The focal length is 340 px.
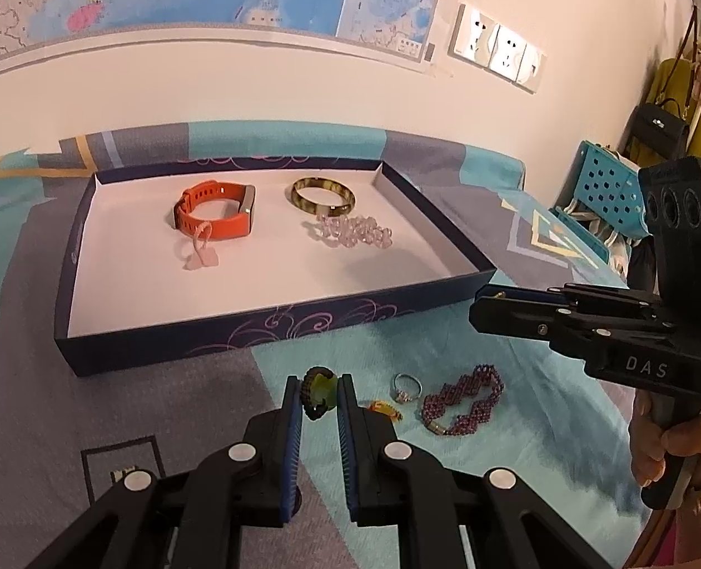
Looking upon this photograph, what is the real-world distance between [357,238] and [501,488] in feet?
0.78

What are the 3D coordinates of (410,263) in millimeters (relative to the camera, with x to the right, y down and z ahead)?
(50, -17, 281)

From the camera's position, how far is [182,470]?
12.1 centimetres

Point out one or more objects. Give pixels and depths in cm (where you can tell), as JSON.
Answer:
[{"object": "green-yellow bead", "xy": [318, 395], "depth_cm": 12.0}, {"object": "brown bangle", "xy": [322, 195]}, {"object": "silver ring", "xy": [407, 387]}, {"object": "orange watch", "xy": [214, 209], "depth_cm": 26.2}, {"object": "dark blue box", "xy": [258, 331], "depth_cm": 17.4}, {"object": "crystal bracelet", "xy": [356, 231]}]

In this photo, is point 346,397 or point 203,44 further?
point 203,44

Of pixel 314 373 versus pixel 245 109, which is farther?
pixel 245 109

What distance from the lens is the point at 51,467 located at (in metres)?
0.09

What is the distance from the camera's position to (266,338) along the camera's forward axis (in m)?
0.18

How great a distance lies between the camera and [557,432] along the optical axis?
0.19m

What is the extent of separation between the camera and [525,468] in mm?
164

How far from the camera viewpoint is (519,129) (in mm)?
572

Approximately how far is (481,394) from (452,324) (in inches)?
2.33

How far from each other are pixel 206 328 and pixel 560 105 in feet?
2.66

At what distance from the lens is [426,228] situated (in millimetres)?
319

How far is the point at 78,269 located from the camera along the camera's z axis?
17.8cm

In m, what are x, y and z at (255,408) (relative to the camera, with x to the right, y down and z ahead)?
(-0.046, 0.061, 0.156)

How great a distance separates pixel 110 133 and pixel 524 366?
0.43m

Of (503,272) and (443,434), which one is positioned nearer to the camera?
(443,434)
